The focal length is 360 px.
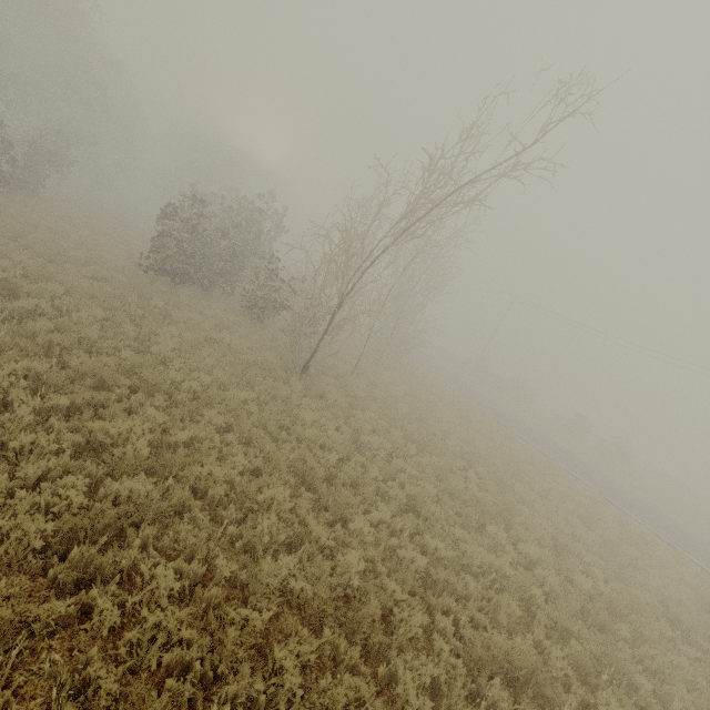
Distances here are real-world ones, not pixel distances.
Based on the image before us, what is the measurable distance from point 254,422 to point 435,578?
5.69 meters

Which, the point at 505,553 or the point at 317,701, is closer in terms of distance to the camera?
the point at 317,701

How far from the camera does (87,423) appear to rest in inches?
251

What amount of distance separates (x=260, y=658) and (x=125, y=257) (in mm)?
21391

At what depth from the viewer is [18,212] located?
18.8 meters

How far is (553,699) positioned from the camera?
565cm

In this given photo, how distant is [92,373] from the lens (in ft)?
25.3

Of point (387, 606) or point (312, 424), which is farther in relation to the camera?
point (312, 424)

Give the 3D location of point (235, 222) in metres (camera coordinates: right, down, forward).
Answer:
(-7.58, -8.43, 22.58)

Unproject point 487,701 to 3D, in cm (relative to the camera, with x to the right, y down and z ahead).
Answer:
(187, 489, 501)

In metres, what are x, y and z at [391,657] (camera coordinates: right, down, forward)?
(0.51, 4.25, 4.99)

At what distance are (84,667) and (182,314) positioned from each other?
44.8 feet

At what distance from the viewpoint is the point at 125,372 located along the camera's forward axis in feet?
28.6

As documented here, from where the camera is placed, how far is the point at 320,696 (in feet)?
13.0

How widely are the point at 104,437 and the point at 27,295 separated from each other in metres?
7.59

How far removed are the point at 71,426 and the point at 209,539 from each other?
10.8 ft

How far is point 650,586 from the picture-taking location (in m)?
10.9

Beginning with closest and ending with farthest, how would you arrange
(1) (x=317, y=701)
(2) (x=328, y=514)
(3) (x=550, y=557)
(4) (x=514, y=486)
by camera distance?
1. (1) (x=317, y=701)
2. (2) (x=328, y=514)
3. (3) (x=550, y=557)
4. (4) (x=514, y=486)

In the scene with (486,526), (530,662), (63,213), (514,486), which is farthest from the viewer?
(63,213)

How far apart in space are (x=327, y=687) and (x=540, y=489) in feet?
44.3

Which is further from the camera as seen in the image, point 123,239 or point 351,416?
point 123,239

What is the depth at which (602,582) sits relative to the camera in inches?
410

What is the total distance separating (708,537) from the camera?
2233 centimetres
